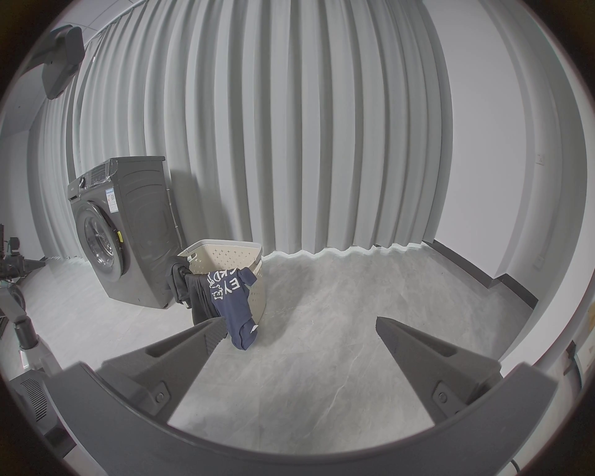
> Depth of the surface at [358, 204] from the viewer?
The estimated depth of the surface at [358, 204] from the camera is 1206 mm.
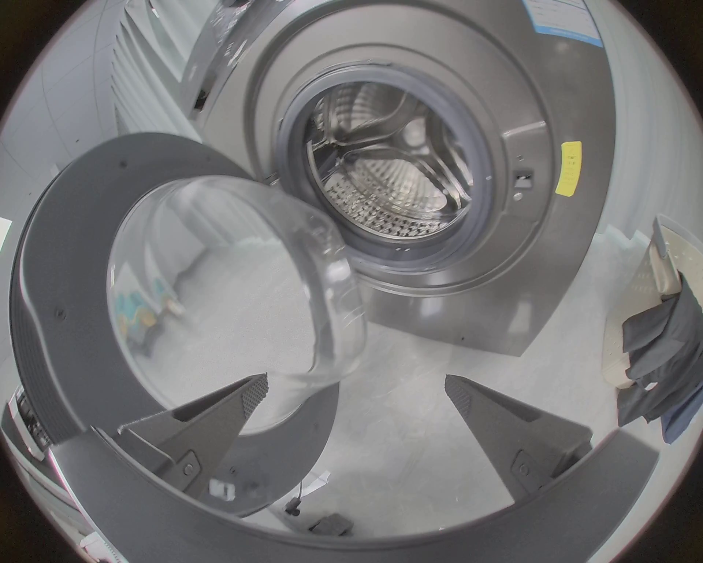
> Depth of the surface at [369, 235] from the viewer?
The estimated depth of the surface at [369, 235] from the camera is 409 mm.
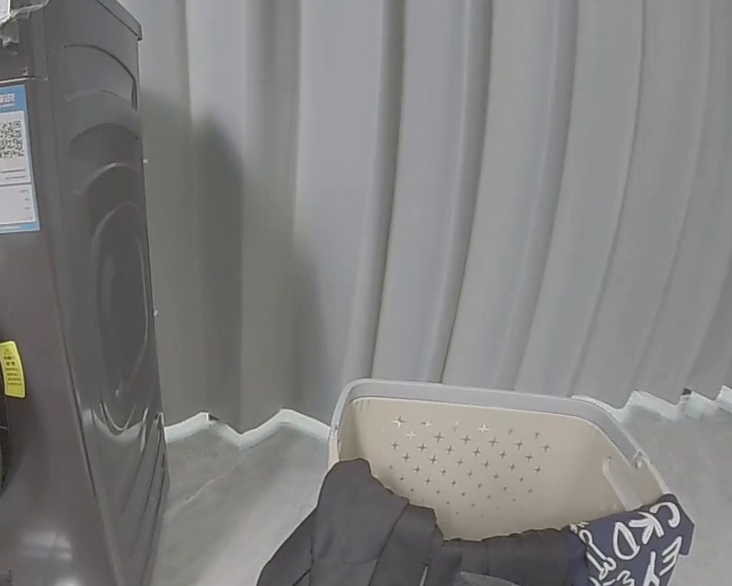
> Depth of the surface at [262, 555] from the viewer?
The estimated depth of the surface at [262, 555] from the camera is 731 mm.
